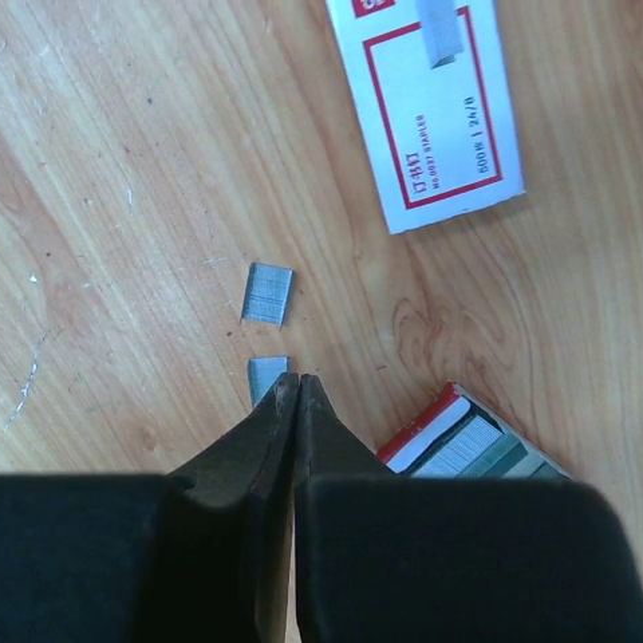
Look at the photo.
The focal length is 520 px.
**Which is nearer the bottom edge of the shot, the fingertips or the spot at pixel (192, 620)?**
the spot at pixel (192, 620)

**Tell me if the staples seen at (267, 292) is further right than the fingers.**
no

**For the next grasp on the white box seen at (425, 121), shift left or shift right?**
right

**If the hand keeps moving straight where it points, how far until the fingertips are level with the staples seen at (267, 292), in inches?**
roughly 1.1 inches

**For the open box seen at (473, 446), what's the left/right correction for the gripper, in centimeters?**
5.7 centimeters right

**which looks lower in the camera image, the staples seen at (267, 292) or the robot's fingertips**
the robot's fingertips

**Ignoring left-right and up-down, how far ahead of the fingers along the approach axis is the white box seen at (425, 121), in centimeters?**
roughly 4.2 centimeters

